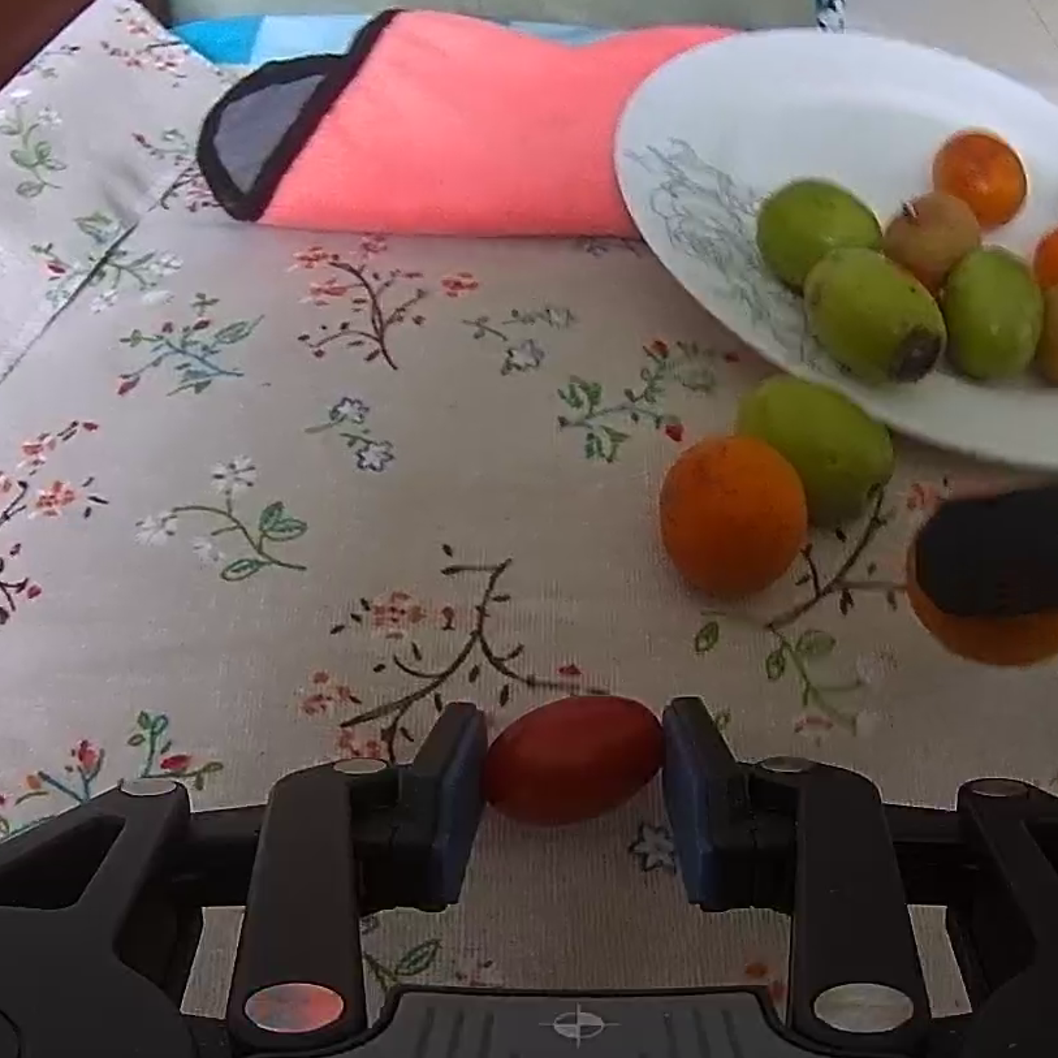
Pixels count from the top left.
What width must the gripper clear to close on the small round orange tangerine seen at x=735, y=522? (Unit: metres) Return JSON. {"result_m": 0.029}
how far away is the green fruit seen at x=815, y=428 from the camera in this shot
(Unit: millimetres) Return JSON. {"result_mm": 198}
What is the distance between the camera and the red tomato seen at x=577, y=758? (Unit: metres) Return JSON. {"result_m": 0.137}
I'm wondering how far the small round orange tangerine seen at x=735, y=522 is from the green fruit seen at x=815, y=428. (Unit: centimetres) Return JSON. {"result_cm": 3.1}
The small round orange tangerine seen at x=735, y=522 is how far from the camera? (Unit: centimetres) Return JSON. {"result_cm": 18.3}
